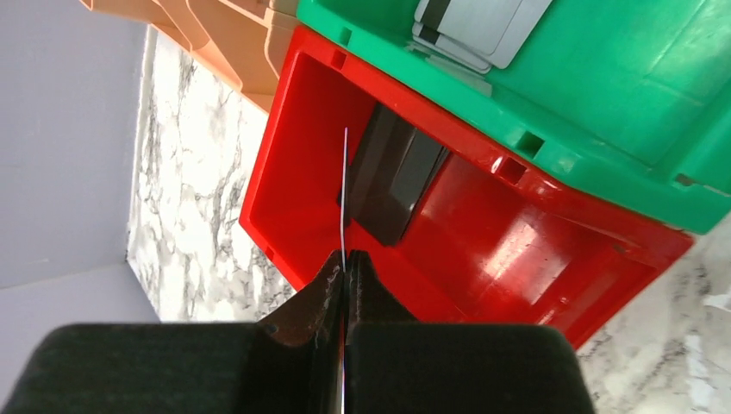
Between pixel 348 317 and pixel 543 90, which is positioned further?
pixel 543 90

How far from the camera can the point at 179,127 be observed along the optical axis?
1.400ft

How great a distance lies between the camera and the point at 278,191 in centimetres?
22.0

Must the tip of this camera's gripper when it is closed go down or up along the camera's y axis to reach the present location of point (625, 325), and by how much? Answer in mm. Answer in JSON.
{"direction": "down", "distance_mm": 35}

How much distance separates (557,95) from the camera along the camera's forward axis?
175 millimetres

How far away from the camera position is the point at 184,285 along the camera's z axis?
0.481m

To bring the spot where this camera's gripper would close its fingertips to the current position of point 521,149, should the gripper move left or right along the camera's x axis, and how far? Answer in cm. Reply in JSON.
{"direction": "right", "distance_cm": 5.5}

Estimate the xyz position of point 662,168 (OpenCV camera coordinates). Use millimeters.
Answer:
(108, -16, 136)

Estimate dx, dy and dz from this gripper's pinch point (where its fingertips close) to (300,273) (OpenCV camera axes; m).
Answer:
(-0.029, 0.014, 0.048)

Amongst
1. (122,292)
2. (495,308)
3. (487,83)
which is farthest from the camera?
(122,292)

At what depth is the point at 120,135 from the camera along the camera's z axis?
0.507m

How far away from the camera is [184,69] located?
40.2 centimetres

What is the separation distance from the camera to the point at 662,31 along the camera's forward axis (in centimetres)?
14.8

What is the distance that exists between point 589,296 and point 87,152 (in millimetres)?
589

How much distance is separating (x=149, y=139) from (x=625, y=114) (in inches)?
20.40

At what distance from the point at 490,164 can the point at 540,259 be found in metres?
0.093

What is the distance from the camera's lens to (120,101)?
0.480 m

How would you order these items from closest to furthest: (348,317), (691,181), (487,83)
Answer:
(348,317)
(691,181)
(487,83)

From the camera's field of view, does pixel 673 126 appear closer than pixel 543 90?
Yes

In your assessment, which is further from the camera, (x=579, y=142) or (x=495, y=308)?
(x=495, y=308)

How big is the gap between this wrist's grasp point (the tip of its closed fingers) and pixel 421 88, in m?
0.070

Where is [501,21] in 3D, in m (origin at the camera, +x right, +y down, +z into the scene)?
(0.065, -0.094, 0.183)

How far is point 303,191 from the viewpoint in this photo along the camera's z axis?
0.756 ft

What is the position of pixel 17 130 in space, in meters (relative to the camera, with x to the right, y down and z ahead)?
(-0.405, -0.093, 0.425)

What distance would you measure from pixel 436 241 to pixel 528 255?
2.15 inches

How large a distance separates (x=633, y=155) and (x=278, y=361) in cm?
17.7

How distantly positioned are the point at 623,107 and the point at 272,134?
0.540 ft
